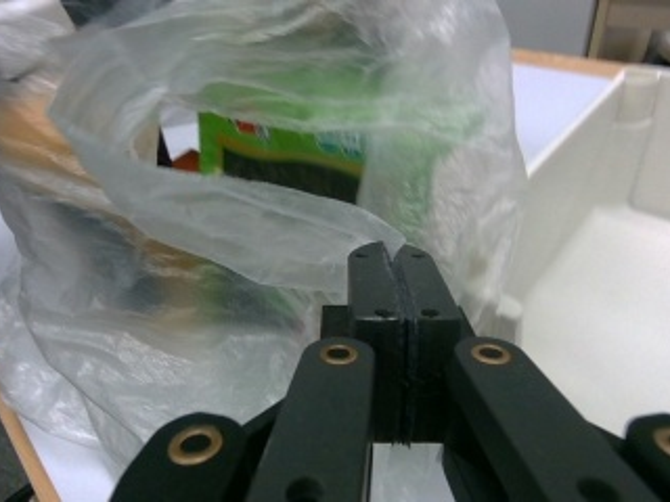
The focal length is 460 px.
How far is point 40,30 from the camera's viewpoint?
156 mm

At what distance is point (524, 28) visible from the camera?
1.34 meters

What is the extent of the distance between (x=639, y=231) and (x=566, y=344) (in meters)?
0.10

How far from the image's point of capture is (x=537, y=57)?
48.0 centimetres

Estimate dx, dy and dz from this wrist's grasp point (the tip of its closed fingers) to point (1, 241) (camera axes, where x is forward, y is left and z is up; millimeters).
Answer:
(237, 265, 14)

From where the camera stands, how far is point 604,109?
22.3 centimetres

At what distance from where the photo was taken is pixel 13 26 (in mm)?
155

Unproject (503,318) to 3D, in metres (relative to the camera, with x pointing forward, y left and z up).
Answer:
(0.122, -0.046, -0.018)

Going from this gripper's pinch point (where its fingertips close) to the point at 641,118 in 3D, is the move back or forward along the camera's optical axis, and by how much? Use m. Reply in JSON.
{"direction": "forward", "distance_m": 0.127}

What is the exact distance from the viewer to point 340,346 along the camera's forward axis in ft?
0.23

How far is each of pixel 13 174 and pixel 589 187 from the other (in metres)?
0.27

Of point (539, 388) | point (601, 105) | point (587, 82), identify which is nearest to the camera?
point (539, 388)

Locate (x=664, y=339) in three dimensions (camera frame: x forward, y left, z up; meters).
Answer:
(0.203, -0.151, -0.041)

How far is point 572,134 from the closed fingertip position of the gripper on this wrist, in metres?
0.14

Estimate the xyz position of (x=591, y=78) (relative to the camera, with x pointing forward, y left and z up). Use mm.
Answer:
(409, -236, 159)

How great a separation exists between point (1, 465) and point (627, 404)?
46.05 inches

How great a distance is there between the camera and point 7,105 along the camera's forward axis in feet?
0.53

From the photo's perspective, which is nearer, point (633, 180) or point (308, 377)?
point (308, 377)

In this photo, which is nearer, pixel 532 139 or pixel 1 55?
pixel 1 55

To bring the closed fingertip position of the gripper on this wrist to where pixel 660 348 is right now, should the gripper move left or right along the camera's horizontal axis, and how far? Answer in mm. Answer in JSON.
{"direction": "right", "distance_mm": 136}

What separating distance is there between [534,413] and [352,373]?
2.4 cm

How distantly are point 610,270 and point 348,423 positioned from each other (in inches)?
9.17

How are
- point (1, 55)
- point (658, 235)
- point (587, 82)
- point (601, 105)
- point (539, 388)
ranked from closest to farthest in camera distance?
point (539, 388), point (1, 55), point (601, 105), point (658, 235), point (587, 82)

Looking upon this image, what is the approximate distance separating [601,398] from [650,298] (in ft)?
0.22

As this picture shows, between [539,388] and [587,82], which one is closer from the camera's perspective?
[539,388]

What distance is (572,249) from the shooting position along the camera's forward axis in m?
0.25

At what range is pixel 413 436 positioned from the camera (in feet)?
0.27
